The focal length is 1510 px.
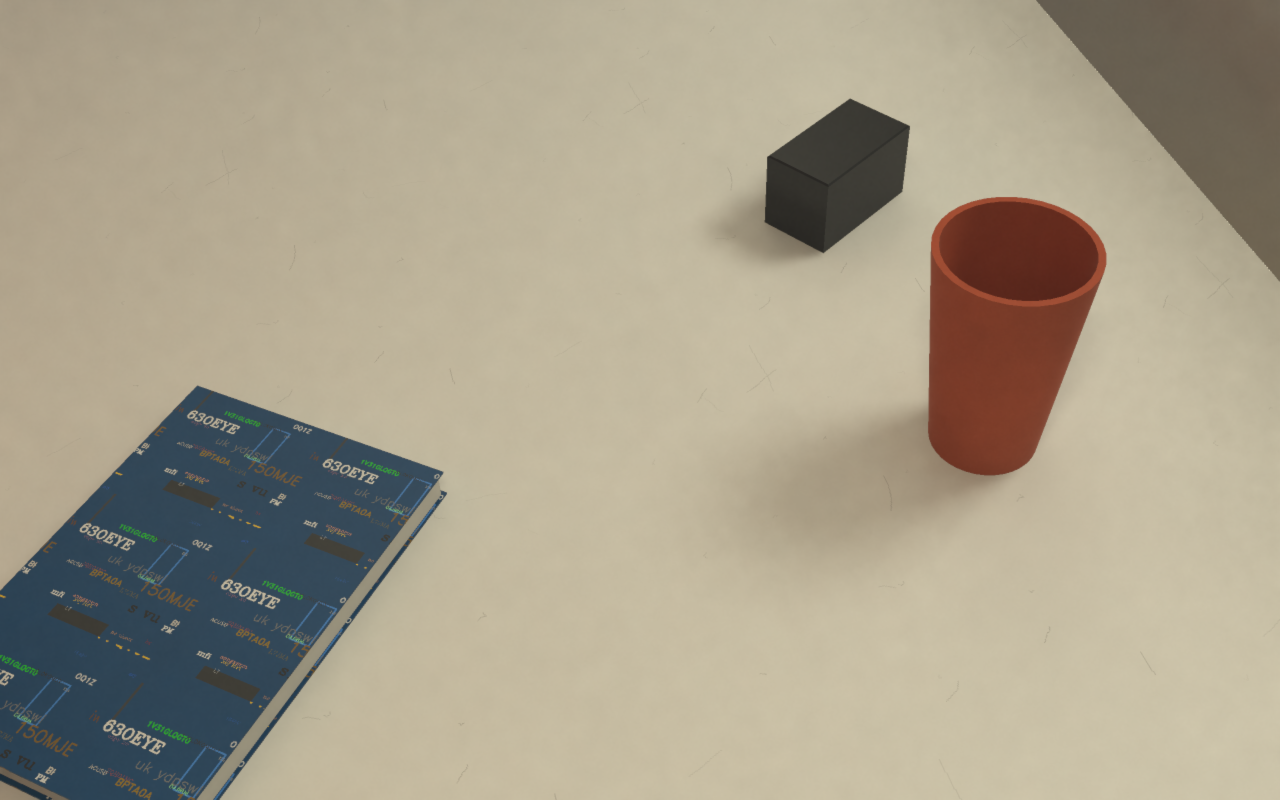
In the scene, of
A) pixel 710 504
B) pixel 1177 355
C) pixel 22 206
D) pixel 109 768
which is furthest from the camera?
pixel 22 206

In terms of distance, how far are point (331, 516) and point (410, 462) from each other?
40 mm

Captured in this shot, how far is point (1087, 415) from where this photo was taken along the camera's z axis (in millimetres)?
650

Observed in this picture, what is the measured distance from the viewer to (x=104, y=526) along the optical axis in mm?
602

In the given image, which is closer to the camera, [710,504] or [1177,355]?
[710,504]

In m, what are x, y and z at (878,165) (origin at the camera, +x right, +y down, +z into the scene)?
(0.115, -0.113, 0.729)

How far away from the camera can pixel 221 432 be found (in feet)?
2.09

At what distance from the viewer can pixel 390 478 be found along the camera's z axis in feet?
2.02

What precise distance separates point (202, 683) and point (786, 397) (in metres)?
0.27

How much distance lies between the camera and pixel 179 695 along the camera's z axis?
0.54 meters

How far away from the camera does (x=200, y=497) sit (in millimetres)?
611

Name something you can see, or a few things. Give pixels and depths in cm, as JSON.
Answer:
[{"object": "box", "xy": [836, 174], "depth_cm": 70.7}]

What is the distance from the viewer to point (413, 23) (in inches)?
35.06

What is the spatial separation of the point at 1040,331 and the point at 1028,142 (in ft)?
0.86

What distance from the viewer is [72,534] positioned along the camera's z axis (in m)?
0.60

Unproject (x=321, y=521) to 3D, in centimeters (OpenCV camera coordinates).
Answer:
(-12.6, 4.8, 60.1)

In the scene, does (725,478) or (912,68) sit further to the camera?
(912,68)

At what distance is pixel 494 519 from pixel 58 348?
23.5 cm
